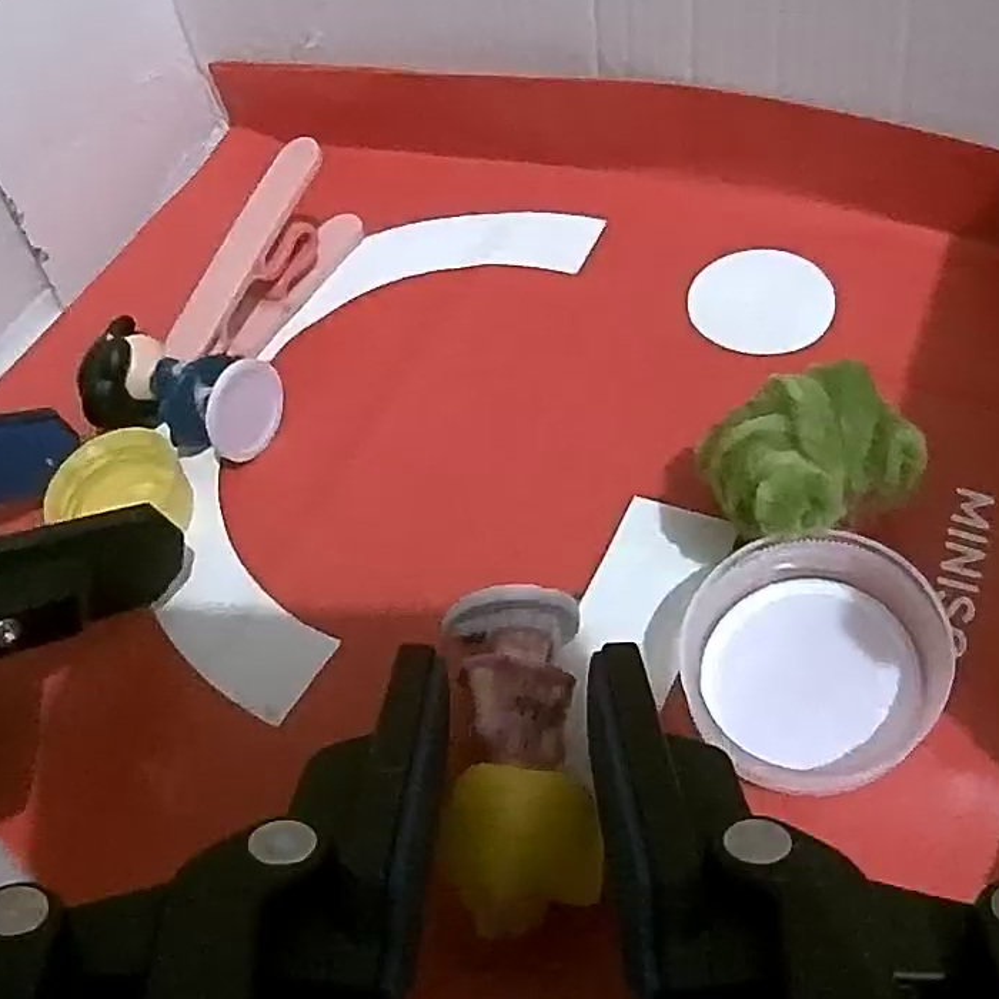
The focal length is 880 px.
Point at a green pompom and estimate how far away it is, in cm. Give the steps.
Pixel: (808, 450)
Edge pixels: (778, 375), (841, 527)
Span in the image = √((841 - 778)² + (527 - 375)²) = 165 px
True span ≈ 2.6 cm
Distance = focal length × true span / span in the image = 880 × 2.6 / 165 = 13.9 cm
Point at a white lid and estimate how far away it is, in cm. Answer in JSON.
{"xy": [818, 665], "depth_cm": 12.7}
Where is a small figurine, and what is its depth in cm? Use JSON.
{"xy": [517, 719], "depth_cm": 11.6}
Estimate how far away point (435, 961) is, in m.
0.112
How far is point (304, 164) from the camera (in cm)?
19.7
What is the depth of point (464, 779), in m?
0.109
